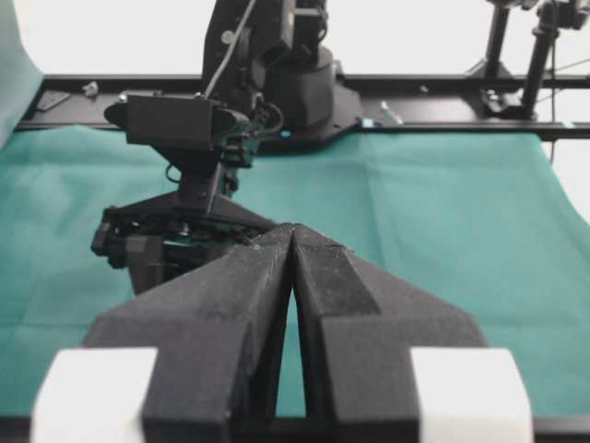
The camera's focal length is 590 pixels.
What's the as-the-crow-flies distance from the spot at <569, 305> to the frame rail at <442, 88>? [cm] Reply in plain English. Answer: approx 40.2 cm
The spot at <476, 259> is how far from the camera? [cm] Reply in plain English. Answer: Maybe 53.0 cm.
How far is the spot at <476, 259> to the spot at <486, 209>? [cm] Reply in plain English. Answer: It's about 7.9 cm.
